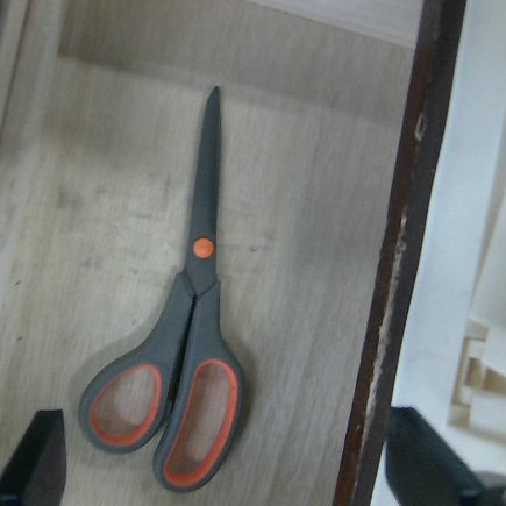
How far should the hand move laterally to line up with the scissors located at (183, 351)?
11mm to the left
The gripper tips — how far from the handle located at (208, 360)?
around 106mm
I need the approach-axis distance from the fingertips to the scissors located at (183, 351).
around 107mm
Tell me how much farther the gripper must advance to line up with the blade located at (204, 220).
around 115mm
Which horizontal and vertical shift centers the end effector on the blade located at (204, 220)?
0mm to the left, 50mm up
